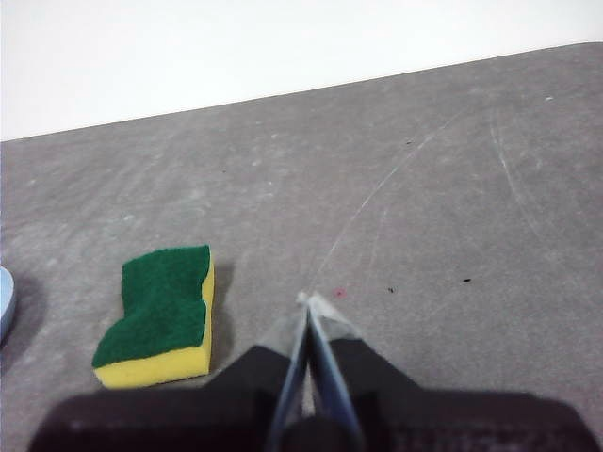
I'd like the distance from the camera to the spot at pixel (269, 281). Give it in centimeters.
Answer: 33.4 cm.
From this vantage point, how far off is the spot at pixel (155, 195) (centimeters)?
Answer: 49.6 cm.
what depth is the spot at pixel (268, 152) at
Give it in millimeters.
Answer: 548 mm.
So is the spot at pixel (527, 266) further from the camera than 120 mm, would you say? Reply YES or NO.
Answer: YES.
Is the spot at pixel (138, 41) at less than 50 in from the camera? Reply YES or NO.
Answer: YES.
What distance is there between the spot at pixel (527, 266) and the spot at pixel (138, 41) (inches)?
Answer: 27.2 in.
